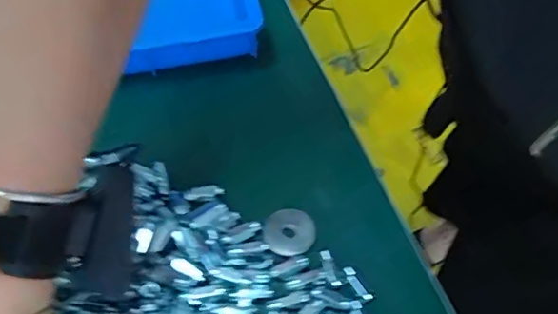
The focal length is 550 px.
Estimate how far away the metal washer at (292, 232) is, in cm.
39.9
